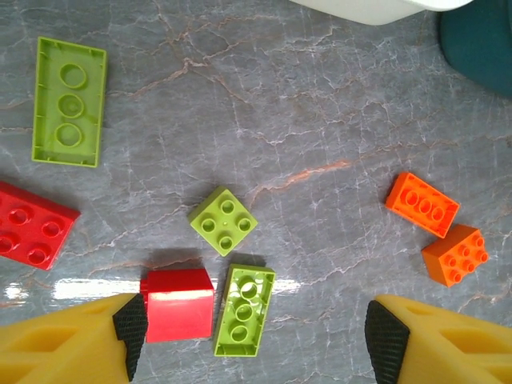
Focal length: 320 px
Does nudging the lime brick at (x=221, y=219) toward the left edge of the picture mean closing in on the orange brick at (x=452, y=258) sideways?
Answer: no
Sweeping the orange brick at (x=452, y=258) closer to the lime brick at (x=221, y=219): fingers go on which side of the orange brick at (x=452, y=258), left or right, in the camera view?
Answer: right
